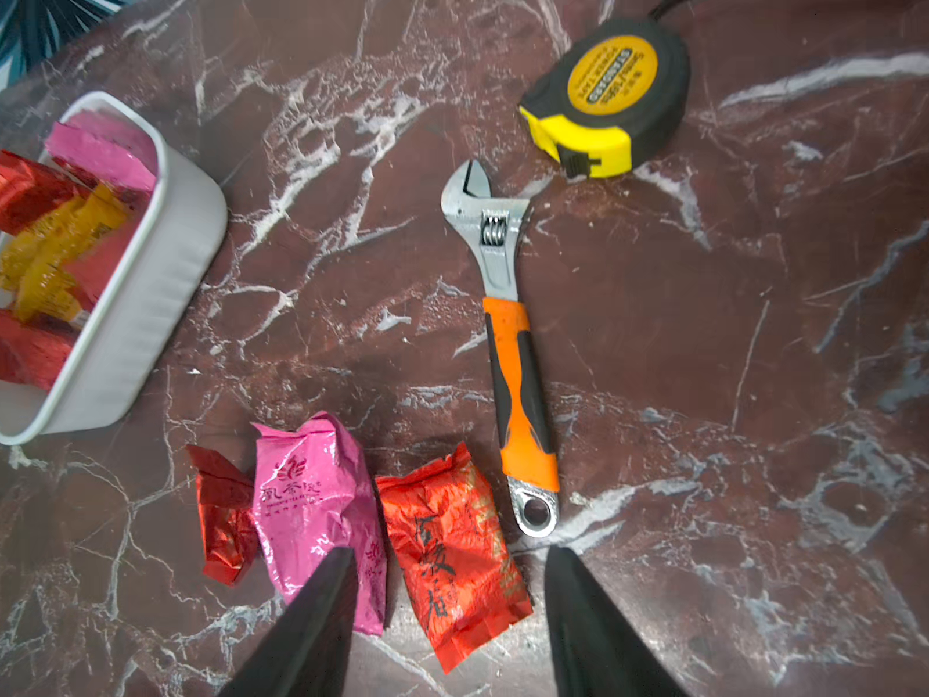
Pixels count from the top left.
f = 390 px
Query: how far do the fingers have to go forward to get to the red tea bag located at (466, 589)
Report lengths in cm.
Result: 5.9 cm in the pointing direction.
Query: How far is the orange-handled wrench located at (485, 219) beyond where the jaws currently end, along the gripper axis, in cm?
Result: About 17.8 cm along the axis.
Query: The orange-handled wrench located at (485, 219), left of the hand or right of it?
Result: Easy: right.
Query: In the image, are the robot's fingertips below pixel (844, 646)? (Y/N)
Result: N.
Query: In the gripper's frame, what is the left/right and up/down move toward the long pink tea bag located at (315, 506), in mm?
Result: Aligning the claw with the long pink tea bag located at (315, 506) in the tool frame takes 72 mm to the left and 79 mm down.
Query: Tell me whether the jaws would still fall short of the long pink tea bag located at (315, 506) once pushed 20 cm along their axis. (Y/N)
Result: N
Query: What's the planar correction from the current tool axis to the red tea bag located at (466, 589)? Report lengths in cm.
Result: To center the red tea bag located at (466, 589) on the tool axis, the gripper moves 0.9 cm to the right and 9.8 cm down.
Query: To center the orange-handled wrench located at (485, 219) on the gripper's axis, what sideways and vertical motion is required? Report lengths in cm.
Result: Go 2.1 cm to the right and 4.5 cm up.
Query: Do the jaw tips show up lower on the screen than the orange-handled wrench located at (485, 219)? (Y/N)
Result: Y.
